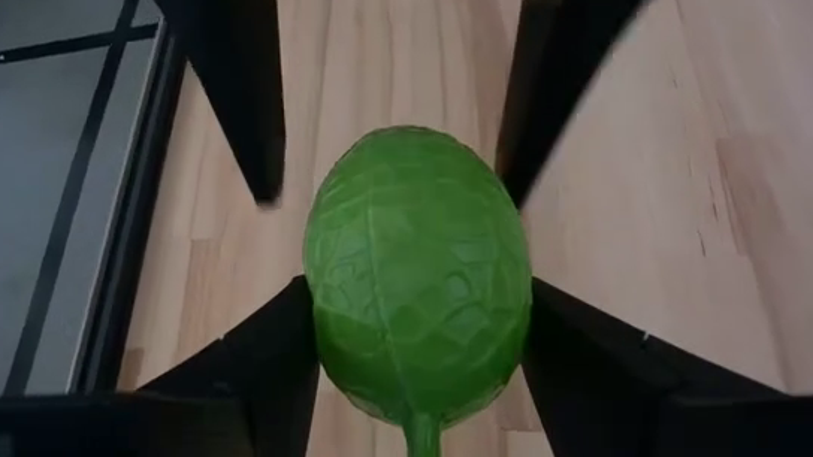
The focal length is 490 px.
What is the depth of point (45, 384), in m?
1.295
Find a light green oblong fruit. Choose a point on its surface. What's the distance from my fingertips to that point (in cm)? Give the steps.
Where the fingertips would meet: at (421, 304), depth ≈ 11.0 cm
Light green oblong fruit: at (414, 242), depth ≈ 8.1 cm
Ahead = object depth − fingertip depth = 8.1 − 11.0 = -2.9 cm
Right of the fingertips ≈ -0.4 cm
Down from the fingertips ≈ -1.5 cm
Straight-line distance = √(ahead² + right² + down²) = √((-2.9)² + (-0.4)² + (-1.5)²) = 3.3 cm
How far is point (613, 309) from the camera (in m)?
0.264
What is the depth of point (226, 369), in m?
0.064
